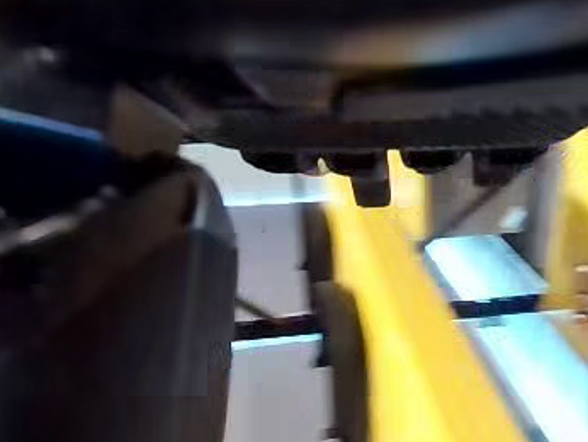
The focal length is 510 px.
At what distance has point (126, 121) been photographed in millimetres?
59

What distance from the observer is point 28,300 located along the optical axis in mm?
42

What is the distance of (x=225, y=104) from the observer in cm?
6.5

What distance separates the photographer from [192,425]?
0.066m

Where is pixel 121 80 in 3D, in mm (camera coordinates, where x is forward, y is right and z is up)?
(59, -18, 15)

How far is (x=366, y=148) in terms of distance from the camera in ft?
0.244

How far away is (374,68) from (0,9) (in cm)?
3.8

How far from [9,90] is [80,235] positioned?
2.0cm

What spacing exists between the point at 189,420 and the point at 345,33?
49mm

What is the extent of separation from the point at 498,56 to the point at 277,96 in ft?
0.081

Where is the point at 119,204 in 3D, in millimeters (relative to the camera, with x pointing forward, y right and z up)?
(52, -17, 1)

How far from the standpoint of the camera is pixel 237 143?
0.076 meters

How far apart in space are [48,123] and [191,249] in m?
0.019

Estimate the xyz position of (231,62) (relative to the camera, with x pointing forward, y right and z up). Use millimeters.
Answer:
(56, -6, 16)

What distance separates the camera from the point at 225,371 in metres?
0.073

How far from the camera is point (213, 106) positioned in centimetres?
6.5

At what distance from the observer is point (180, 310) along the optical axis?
0.061 m
